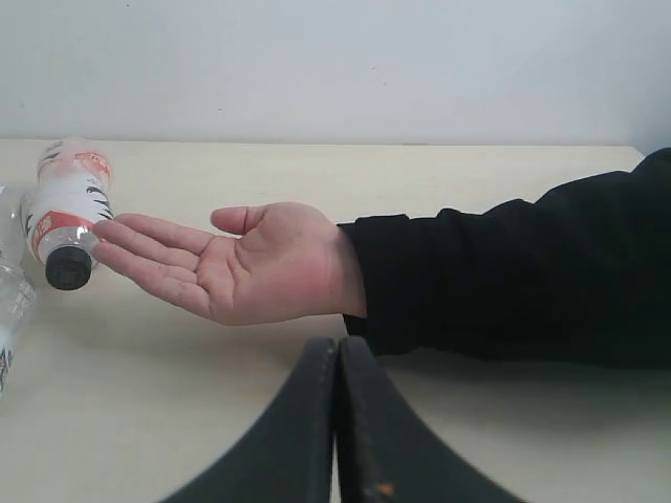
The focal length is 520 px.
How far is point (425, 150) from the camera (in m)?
0.688
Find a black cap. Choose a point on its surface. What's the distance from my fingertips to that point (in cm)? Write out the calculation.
Where the fingertips would meet: pixel (340, 376), depth: about 12.0 cm
Black cap: pixel (68, 262), depth: about 38.2 cm
Ahead = object depth - fingertip depth = 38.2 - 12.0 = 26.2 cm
Right of the fingertips: about -19.6 cm
Down from the fingertips: about -1.1 cm
Distance = sqrt(ahead^2 + right^2 + down^2) = sqrt(26.2^2 + (-19.6)^2 + (-1.1)^2) = 32.7 cm
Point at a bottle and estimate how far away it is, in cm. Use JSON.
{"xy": [68, 199], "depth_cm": 41.8}
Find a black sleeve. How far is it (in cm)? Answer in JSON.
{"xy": [560, 277], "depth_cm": 28.4}
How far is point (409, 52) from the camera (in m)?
0.626
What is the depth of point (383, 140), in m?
0.696
